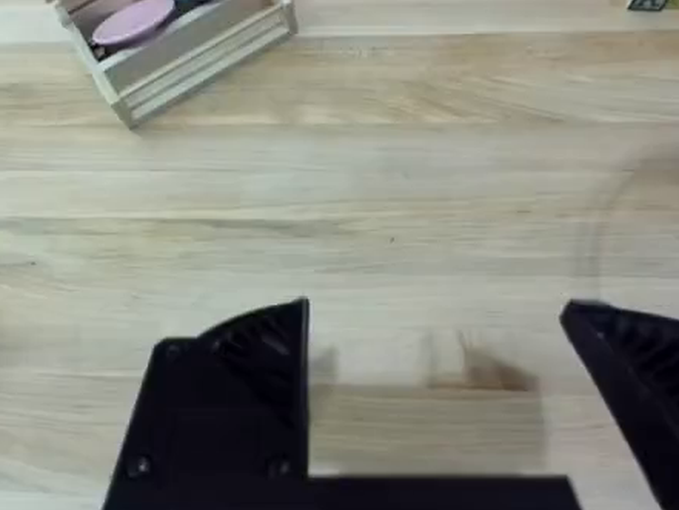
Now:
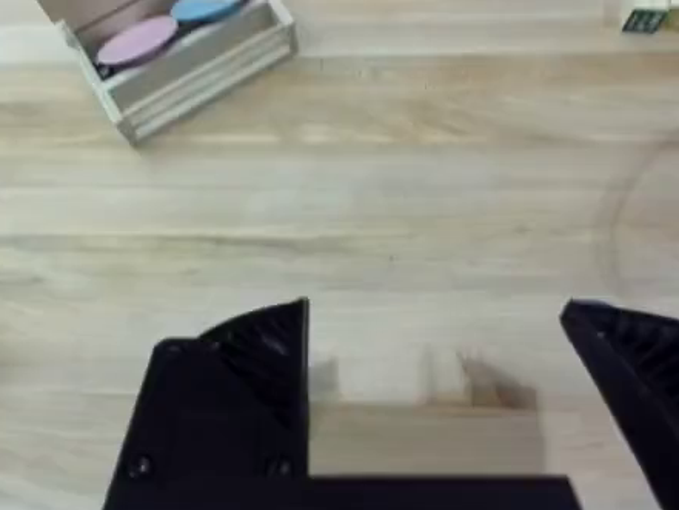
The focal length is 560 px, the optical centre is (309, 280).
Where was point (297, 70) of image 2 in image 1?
[297, 50]
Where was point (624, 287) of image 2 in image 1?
[627, 269]
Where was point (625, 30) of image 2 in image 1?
[632, 8]
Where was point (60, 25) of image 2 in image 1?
[55, 4]
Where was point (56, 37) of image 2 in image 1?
[51, 17]
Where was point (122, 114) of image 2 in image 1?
[118, 96]
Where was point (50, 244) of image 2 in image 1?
[46, 227]
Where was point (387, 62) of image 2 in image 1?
[388, 41]
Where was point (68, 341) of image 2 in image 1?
[66, 324]
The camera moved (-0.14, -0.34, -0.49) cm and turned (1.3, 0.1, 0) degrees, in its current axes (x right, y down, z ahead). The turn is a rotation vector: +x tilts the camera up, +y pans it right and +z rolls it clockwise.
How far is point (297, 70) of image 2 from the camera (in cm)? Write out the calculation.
Match in image 1: (297, 50)
Lens distortion: small
Corrected for the turn = (297, 50) rotated by (-1.3, -0.1, 0) degrees = (296, 65)
Parallax in y = 65 - 70 = -5 px, too small to triangulate
Depth ~ 54.5 cm
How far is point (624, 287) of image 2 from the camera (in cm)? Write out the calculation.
Match in image 1: (627, 269)
Lens distortion: small
Corrected for the turn = (627, 269) rotated by (-1.3, -0.1, 0) degrees = (626, 282)
Parallax in y = 282 - 287 = -5 px, too small to triangulate
Depth ~ 44.9 cm
